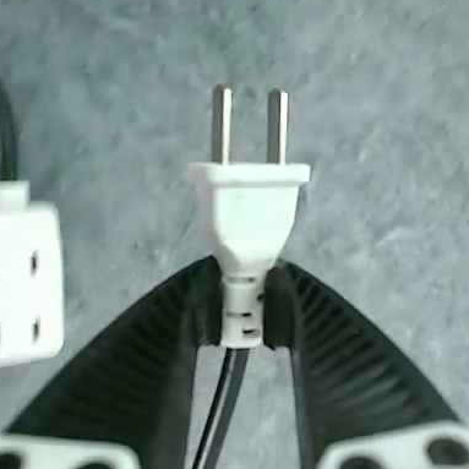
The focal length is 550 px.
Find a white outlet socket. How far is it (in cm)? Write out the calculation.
Location: (12, 287)
Edge pixels: (7, 182), (13, 364)
Span in the image = sqrt((13 - 7)^2 + (364 - 182)^2) = 182 px
Actual span ≈ 6.4 cm
Depth = focal length * actual span / span in the image = 550 * 6.4 / 182 = 19.3 cm
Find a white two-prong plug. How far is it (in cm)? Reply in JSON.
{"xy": [245, 196], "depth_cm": 12.6}
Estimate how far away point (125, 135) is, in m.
0.22
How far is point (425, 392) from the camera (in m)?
0.09
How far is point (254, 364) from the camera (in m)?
0.24
